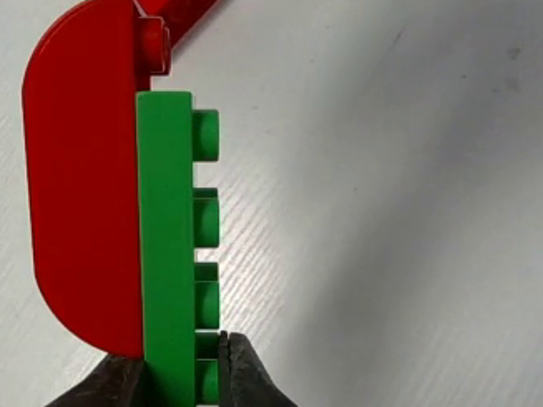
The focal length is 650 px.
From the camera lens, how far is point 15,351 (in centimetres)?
29.5

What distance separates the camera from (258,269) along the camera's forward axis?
296mm

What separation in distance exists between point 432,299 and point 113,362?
7.75 inches

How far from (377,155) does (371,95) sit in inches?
1.17

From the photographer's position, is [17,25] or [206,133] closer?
[206,133]

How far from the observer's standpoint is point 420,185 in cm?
30.2

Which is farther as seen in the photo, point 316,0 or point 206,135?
point 316,0

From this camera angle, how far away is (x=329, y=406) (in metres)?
0.276

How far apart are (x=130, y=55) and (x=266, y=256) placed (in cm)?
18.0

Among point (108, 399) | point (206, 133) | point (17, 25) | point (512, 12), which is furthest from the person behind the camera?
point (17, 25)

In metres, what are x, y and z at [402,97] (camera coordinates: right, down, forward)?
(0.060, -0.048, 0.315)

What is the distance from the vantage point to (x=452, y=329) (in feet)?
0.923

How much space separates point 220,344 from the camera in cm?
13.0

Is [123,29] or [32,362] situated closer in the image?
[123,29]

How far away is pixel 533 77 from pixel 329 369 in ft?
0.528

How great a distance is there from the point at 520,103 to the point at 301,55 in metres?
0.102

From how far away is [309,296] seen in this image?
291 millimetres

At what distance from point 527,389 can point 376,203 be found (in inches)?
3.96

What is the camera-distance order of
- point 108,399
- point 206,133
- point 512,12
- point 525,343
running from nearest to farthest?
1. point 108,399
2. point 206,133
3. point 525,343
4. point 512,12

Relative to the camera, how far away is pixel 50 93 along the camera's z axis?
5.00 inches

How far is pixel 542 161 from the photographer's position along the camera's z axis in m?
0.300

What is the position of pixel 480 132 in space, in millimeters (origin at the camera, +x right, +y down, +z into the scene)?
(93, -31, 306)

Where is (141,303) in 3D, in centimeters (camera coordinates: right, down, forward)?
(-2.5, 1.9, 12.4)
